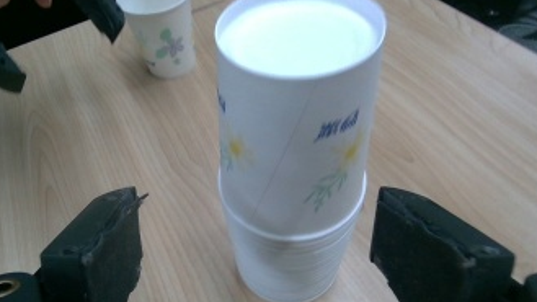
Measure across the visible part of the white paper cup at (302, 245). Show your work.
True size ~ 6.3 cm
Edges: (236, 254), (349, 239)
Apparent size = sqrt((349 - 236)**2 + (254 - 239)**2) = 114 px
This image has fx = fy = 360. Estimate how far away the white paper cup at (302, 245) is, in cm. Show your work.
Distance = focal length * true size / apparent size = 360 * 6.3 / 114 = 19.9 cm
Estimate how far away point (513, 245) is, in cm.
24.2
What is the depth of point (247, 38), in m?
0.119
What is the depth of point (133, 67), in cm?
40.8
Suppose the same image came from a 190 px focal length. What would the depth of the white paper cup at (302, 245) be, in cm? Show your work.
Distance = focal length * true size / apparent size = 190 * 6.3 / 114 = 10.5 cm
